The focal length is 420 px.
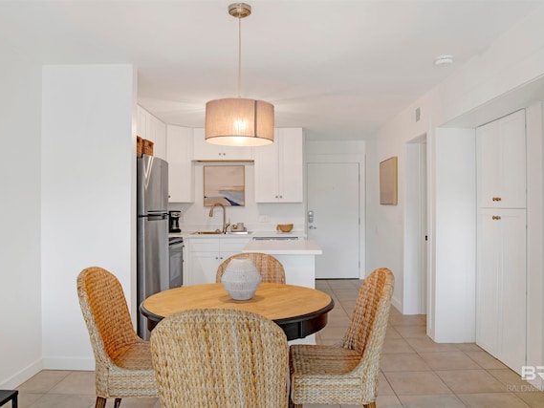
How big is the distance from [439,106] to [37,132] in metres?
3.25

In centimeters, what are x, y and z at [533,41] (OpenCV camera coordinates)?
(144, -89, 231)

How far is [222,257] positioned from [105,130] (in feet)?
8.23

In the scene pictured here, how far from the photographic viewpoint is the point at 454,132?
3704 millimetres

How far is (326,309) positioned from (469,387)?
1573mm

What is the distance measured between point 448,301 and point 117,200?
2.92 meters

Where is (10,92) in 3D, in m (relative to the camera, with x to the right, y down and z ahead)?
(-1.77, -0.76, 2.90)

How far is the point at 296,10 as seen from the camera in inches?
90.9

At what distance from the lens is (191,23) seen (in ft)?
8.17

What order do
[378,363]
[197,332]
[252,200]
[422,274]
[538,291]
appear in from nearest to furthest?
[197,332]
[378,363]
[538,291]
[422,274]
[252,200]

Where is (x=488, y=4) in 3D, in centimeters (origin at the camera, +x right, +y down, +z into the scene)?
(115, -106, 223)

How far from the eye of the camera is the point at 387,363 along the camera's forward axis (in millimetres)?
3319

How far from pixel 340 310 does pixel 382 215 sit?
151 cm

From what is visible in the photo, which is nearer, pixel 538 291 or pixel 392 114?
pixel 538 291

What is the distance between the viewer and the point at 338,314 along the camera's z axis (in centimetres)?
477

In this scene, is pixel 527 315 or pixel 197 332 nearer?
pixel 197 332

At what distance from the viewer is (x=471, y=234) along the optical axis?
370cm

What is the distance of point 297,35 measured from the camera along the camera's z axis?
2648 mm

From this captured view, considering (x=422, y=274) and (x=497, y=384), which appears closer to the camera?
(x=497, y=384)

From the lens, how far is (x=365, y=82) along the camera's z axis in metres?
3.63

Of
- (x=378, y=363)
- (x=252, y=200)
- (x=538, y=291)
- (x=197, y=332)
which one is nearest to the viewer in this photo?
(x=197, y=332)

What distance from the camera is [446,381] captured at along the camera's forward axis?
2.94m

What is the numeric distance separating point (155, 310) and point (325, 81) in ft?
8.03
